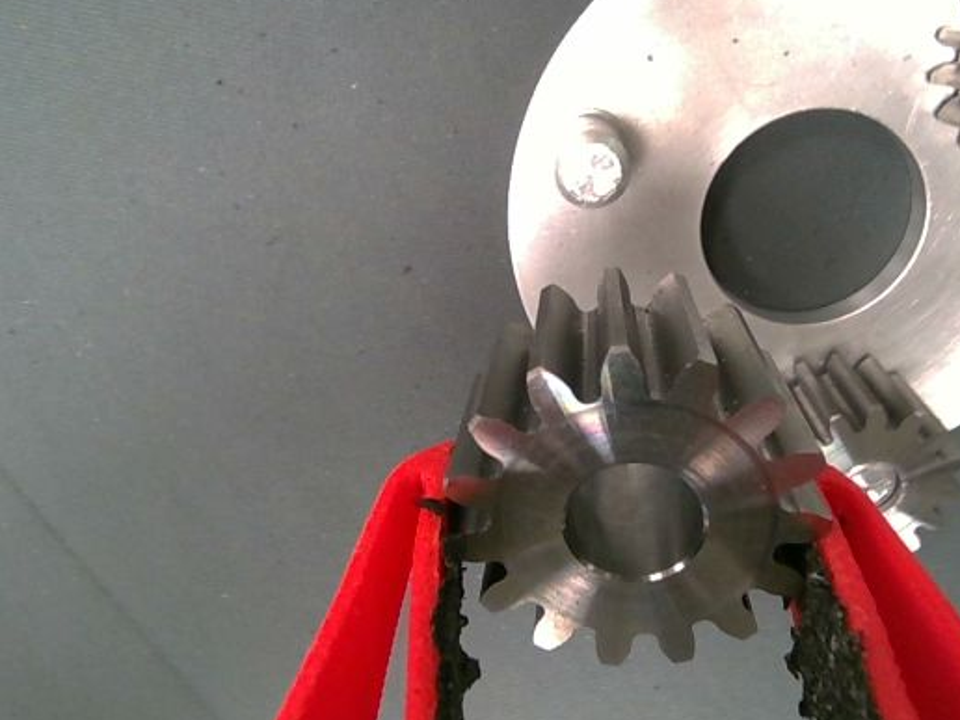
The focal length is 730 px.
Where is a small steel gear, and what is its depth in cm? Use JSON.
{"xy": [635, 462], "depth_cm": 7.5}
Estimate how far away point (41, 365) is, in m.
0.196
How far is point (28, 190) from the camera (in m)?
0.178
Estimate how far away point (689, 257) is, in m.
0.175
